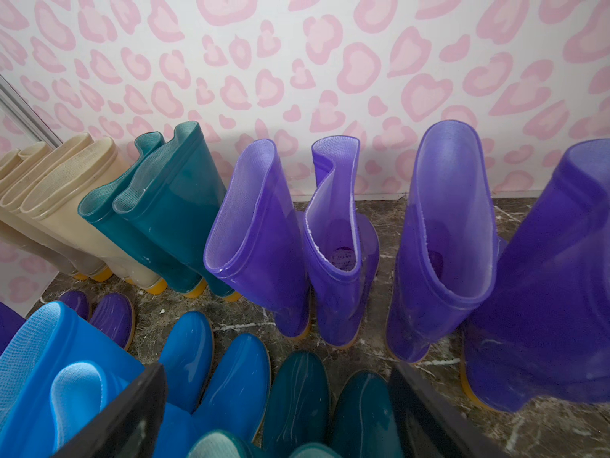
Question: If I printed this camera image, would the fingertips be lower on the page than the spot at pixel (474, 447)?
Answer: No.

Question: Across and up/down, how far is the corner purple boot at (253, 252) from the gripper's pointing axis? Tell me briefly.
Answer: The gripper should go 0.8 inches left and 1.2 inches down.

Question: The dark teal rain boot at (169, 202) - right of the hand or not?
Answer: no

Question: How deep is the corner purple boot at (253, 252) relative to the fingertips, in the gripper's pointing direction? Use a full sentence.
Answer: To be level with the corner purple boot at (253, 252), the gripper must still advance 5.2 inches.

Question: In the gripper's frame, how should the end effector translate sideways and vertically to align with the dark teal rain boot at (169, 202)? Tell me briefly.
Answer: You'd move 5.3 inches left and 1.1 inches down.

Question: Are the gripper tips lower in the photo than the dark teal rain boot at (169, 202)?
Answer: Yes.

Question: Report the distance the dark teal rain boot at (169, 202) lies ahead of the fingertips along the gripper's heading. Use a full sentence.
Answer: The dark teal rain boot at (169, 202) lies ahead of the gripper tips, along the gripper axis, by 9.4 inches.

